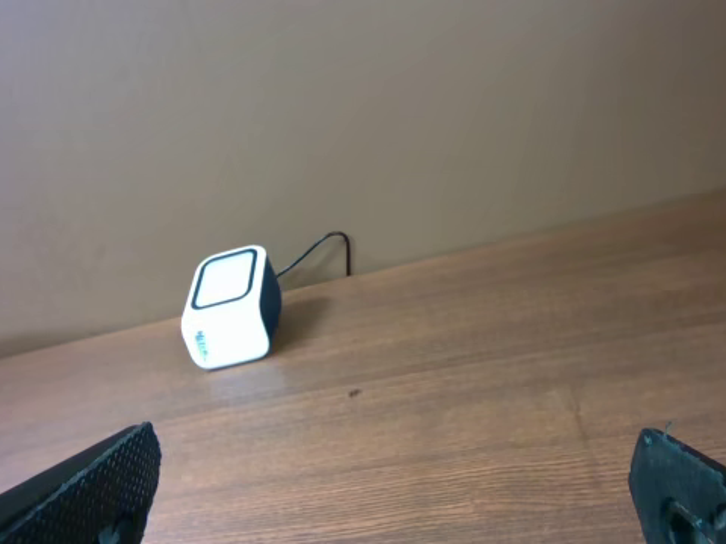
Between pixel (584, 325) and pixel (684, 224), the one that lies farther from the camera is pixel (684, 224).
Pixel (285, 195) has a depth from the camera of 62 cm.
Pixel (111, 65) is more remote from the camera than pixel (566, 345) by 18 cm.
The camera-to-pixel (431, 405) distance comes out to 38 cm.
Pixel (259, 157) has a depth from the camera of 60 cm.
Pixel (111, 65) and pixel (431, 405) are 52 cm apart.
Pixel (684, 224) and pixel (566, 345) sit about 25 cm from each other.
